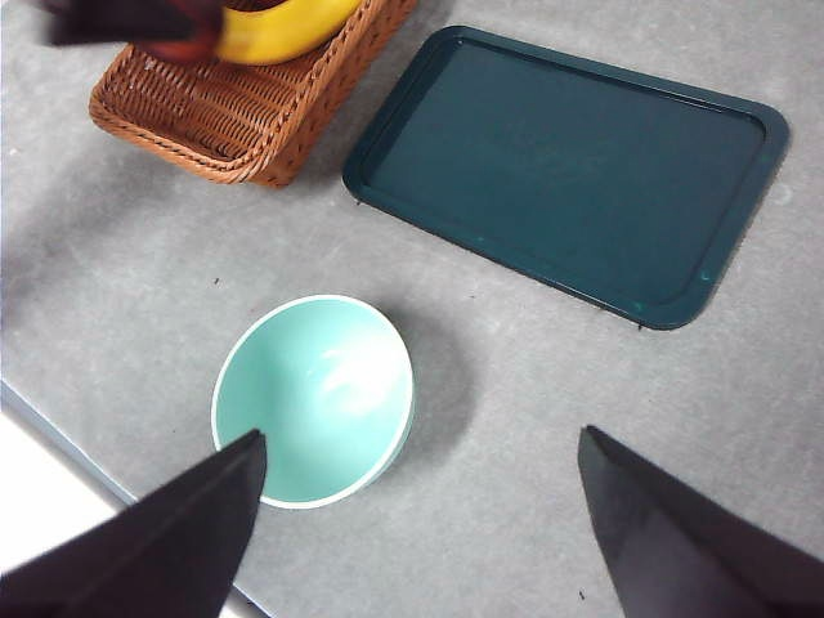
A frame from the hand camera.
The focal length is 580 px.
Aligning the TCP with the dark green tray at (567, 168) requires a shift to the right.
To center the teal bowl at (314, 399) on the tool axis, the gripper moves 7.1 cm to the left and 12.2 cm down.
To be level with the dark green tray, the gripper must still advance 29.2 cm.
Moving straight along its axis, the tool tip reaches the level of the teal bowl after 22.8 cm.
